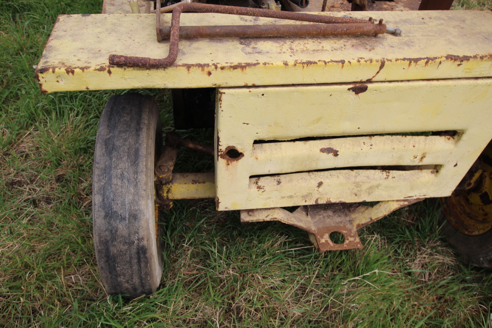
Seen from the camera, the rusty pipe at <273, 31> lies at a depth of 1.50 m.
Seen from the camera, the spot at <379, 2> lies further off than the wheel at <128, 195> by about 0.45 m.
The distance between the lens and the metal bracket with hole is 1.95 m.
